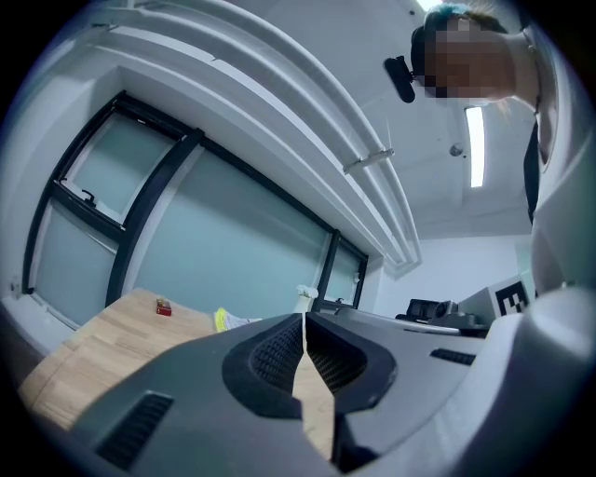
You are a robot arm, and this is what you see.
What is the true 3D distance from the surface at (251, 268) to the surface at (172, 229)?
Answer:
63.7 cm.
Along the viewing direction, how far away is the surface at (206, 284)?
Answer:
84.9 cm.
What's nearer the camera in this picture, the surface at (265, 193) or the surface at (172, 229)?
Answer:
The surface at (172, 229).
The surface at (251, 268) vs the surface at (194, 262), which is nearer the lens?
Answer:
The surface at (194, 262).
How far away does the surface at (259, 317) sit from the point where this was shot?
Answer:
107.7 cm.
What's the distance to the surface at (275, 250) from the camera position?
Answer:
121.7 cm.
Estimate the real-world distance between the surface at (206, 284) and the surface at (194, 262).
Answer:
17.6 cm.
